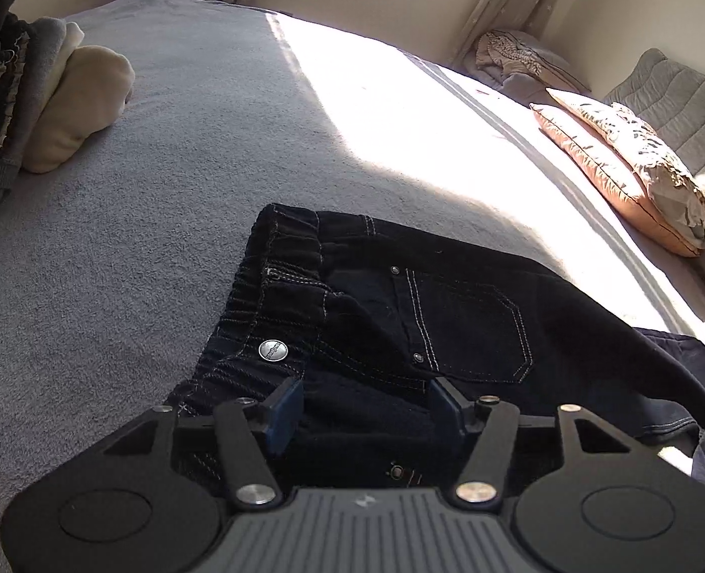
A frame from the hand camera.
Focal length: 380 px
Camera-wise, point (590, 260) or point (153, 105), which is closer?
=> point (153, 105)
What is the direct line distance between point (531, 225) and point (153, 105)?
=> 54.6 centimeters
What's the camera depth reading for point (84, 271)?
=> 21.1 centimeters
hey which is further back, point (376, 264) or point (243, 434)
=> point (376, 264)
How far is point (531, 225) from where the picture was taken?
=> 49.1 centimeters
